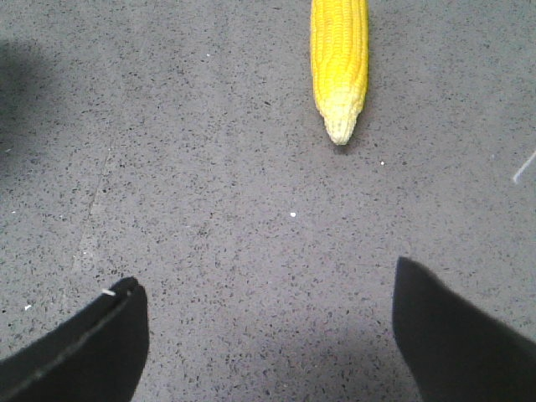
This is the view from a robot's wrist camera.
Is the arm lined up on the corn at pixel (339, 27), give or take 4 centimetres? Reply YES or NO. NO.
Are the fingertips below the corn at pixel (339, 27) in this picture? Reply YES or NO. YES.
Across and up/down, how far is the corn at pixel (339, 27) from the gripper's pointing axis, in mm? It's 57 millimetres to the right and 78 millimetres up.
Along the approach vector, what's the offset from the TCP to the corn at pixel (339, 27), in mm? About 273 millimetres along the axis.
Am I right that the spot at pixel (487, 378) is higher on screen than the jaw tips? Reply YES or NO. NO.
